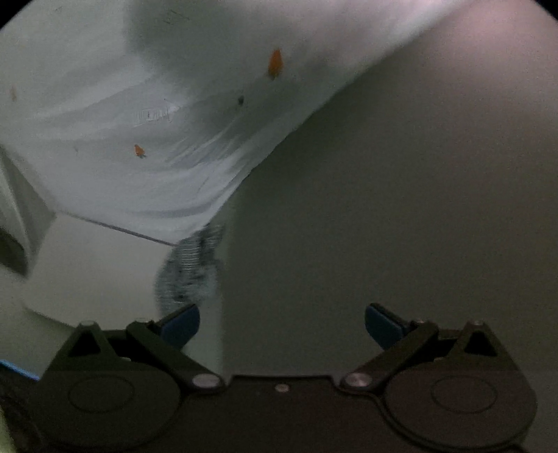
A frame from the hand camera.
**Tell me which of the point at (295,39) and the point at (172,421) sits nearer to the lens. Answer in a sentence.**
Between the point at (295,39) and the point at (172,421), the one more in the foreground is the point at (172,421).

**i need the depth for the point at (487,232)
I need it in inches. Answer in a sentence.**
Relative to the camera, the point at (487,232) sits at a depth of 7 inches.

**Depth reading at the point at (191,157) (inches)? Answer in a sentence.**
The distance between the lens and the point at (191,157) is 24 inches.

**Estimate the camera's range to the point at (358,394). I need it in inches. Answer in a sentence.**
Along the camera's viewing axis, the point at (358,394) is 2 inches out.

